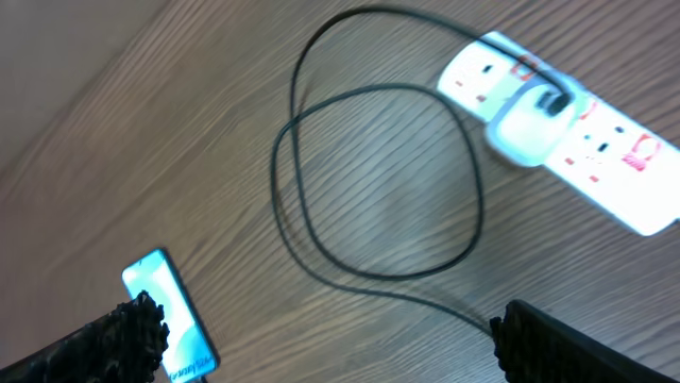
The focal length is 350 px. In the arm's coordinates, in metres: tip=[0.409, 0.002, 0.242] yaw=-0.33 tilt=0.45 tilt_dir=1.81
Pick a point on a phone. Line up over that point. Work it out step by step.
Phone: at (152, 276)
Going straight down, the gripper lands at: (403, 213)
Offset right in the picture ≈ -0.295 m
Offset up in the picture ≈ -0.086 m
Picture right, in the arm's axes = (cos(yaw), sin(yaw)) = (cos(-0.33), sin(-0.33)) = (0.946, -0.324)
Picture up, in the arm's axes = (-sin(yaw), cos(yaw)) = (0.324, 0.946)
Move = offset right * picture right + offset up * picture up = -0.295 * (0.946, -0.324) + (-0.086) * (0.324, 0.946) = (-0.307, 0.014) m
Goal = tip + move = (0.409, 0.002) + (-0.307, 0.014) = (0.102, 0.016) m
Length of the move = sqrt((-0.307)^2 + 0.014^2) = 0.307 m
Lined up to begin with (within 0.02 m)? 0.307 >= 0.02, so no
